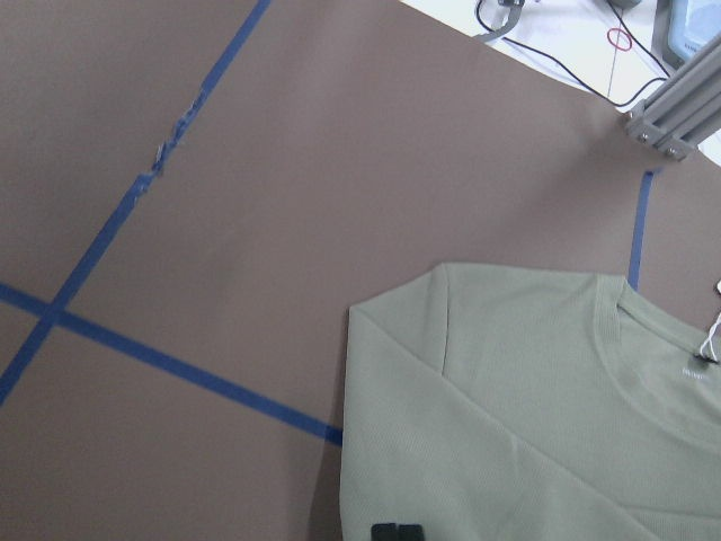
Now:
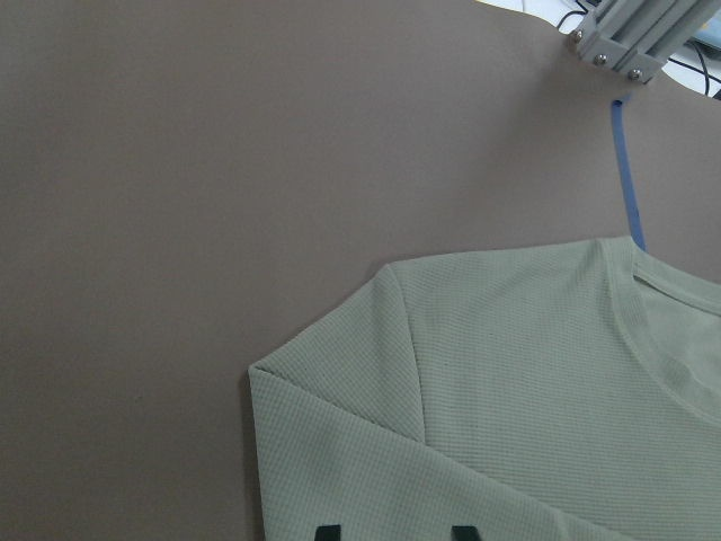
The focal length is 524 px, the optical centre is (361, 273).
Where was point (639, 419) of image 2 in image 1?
[590, 399]
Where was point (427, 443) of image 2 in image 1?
[442, 375]
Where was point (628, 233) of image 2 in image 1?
[625, 274]
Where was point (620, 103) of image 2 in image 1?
[651, 174]
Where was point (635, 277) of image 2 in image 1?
[619, 307]
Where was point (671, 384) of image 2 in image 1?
[623, 384]
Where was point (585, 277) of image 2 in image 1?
[580, 299]
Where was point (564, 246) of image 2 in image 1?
[571, 274]
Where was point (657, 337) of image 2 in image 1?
[623, 351]
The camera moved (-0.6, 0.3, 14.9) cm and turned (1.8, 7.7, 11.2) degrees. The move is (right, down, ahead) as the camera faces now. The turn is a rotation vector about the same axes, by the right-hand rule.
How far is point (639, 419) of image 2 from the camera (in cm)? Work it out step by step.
Same point in image 1: (590, 399)
Lens distortion: small
Without the rotation = (590, 399) rotated by (-1.8, -7.7, -11.2) degrees = (532, 371)
Shift in x = 532 - 639 = -107 px
Pixels from centre = 532 - 361 = 171 px
Depth = (focal length * move right - pixels from centre * move ahead) / shift = (524 * (-0.6) - 171 * 14.9) / (-107) = (-314.4 - 2547.9) / (-107) = -2862.3 / (-107) = 26.8 cm
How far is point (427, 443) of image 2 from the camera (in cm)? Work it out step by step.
Same point in image 1: (442, 375)
Lens distortion: small
Without the rotation = (442, 375) rotated by (-1.8, -7.7, -11.2) degrees = (391, 380)
Shift in y = 380 - 443 = -63 px
Pixels from centre = 380 - 273 = 107 px
Depth = (focal length * move down - pixels from centre * move ahead) / shift = (524 * 0.3 - 107 * 14.9) / (-63) = (157.2 - 1594.3) / (-63) = -1437.1 / (-63) = 22.8 cm
